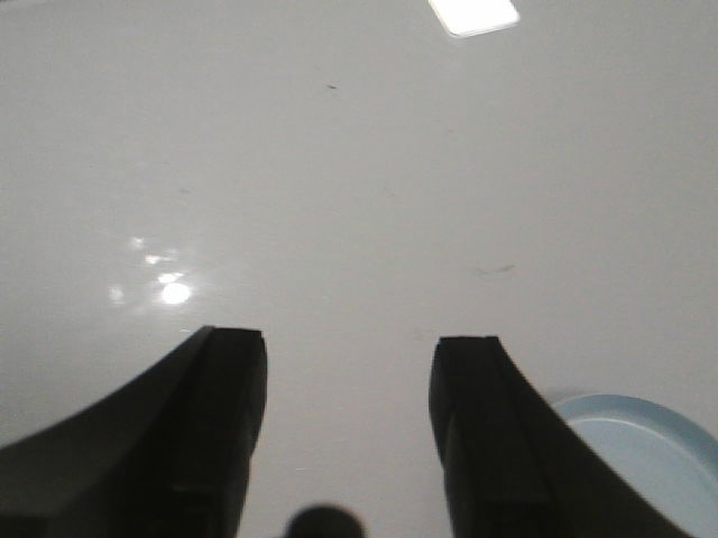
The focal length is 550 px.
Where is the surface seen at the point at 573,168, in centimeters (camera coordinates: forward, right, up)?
(47.9, 18.5, 6.6)

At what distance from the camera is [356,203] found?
1.473 feet

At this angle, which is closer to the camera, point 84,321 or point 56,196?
point 84,321

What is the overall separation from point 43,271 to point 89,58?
0.210m

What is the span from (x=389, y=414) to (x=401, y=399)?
0.013 metres

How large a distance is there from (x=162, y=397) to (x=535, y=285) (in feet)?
1.238

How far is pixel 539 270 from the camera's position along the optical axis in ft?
1.412

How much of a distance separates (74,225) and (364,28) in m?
0.319

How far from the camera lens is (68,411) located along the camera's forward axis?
362 mm

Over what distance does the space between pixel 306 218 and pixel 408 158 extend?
105 millimetres

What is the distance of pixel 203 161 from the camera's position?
0.458 metres

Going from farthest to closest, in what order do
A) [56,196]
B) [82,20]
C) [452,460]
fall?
[82,20] > [56,196] > [452,460]

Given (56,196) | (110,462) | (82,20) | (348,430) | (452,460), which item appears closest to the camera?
(110,462)

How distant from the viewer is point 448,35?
1.788ft

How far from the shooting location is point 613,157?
19.18 inches

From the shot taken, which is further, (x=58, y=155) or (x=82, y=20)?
(x=82, y=20)

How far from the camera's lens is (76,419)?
0.078 meters

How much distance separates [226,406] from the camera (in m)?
0.092

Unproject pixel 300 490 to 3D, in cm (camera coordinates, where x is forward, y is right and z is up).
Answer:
(34.7, -3.8, -15.5)

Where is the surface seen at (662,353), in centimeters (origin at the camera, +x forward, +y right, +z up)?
(40.4, 22.0, -8.0)

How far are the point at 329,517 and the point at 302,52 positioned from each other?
0.395 m

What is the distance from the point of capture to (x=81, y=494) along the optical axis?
61mm

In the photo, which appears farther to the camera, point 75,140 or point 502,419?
point 75,140
